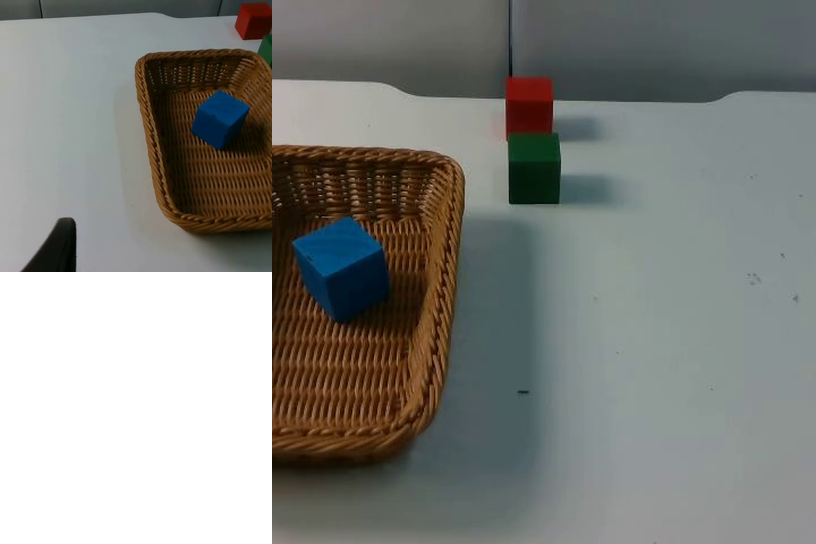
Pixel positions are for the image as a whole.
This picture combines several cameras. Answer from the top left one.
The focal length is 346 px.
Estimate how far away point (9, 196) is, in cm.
46.3
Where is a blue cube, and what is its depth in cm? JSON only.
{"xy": [220, 119], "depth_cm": 45.8}
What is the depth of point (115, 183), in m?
0.471
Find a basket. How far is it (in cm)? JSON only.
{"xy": [150, 130], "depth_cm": 44.8}
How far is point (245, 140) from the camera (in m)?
0.505
